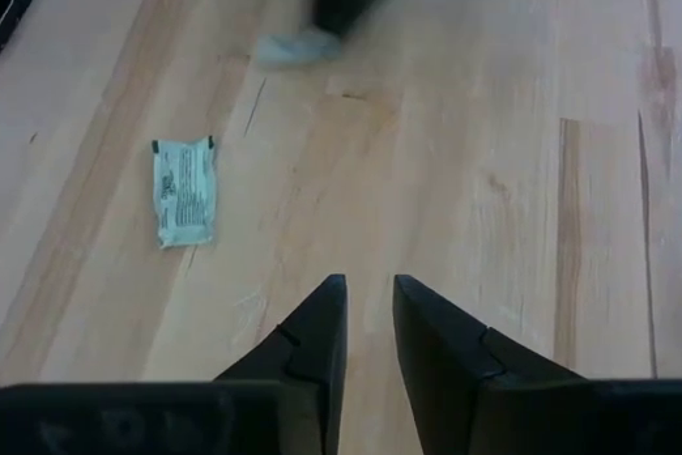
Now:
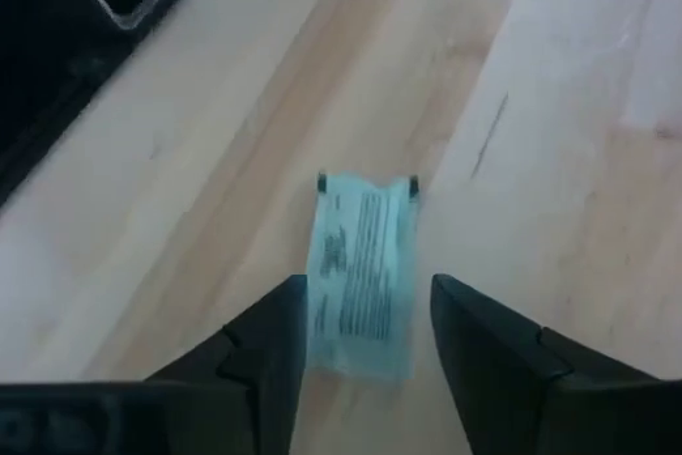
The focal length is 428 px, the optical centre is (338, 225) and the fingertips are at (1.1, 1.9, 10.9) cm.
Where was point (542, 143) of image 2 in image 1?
[284, 108]
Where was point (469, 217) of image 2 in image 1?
[244, 155]
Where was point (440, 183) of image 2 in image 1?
[227, 139]
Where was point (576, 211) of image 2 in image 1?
[301, 143]
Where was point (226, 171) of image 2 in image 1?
[90, 146]
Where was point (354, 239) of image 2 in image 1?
[178, 175]
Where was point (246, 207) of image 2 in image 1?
[108, 168]
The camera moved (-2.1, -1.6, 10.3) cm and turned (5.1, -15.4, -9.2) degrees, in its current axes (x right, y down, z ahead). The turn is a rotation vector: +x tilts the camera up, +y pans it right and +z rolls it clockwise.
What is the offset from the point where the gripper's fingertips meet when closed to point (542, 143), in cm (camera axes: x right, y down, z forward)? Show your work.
Same point in image 1: (284, 108)
Lens distortion: small
Without the rotation = (284, 108) rotated by (-5.1, 15.4, 9.2) degrees = (415, 150)
Disparity in x = 415 - 542 = -127 px
Pixels from centre = 415 - 338 = 77 px
Depth = (focal length × move right - pixels from centre × move ahead) / disparity = (428 × (-2.1) - 77 × 10.3) / (-127) = (-898.8 - 793.1) / (-127) = -1691.9 / (-127) = 13.3 cm
Right of the camera = (x - centre x) × depth / focal length = (542 - 338) × 13.3 / 428 = 6.3 cm
Down from the camera = (y - centre y) × depth / focal length = (143 - 225) × 13.3 / 428 = -2.5 cm
Offset = (right, down, depth) - fingertips = (6.3, -2.5, 13.3) - (1.1, 1.9, 10.9) = (5.2, -4.4, 2.4) cm
Would the fingertips close on that exact spot? no
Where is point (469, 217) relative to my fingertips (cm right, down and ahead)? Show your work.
Same point in image 1: (244, 155)
Lens distortion: small
Without the rotation = (244, 155) rotated by (-5.1, 15.4, 9.2) degrees = (369, 190)
Disparity in x = 369 - 469 = -100 px
Pixels from centre = 369 - 338 = 31 px
Depth = (focal length × move right - pixels from centre × move ahead) / disparity = (428 × (-2.1) - 31 × 10.3) / (-100) = (-898.8 - 319.3) / (-100) = -1218.1 / (-100) = 12.2 cm
Right of the camera = (x - centre x) × depth / focal length = (469 - 338) × 12.2 / 428 = 3.7 cm
Down from the camera = (y - centre y) × depth / focal length = (217 - 225) × 12.2 / 428 = -0.2 cm
Offset = (right, down, depth) - fingertips = (3.7, -0.2, 12.2) - (1.1, 1.9, 10.9) = (2.6, -2.1, 1.3) cm
Would the fingertips close on that exact spot? no
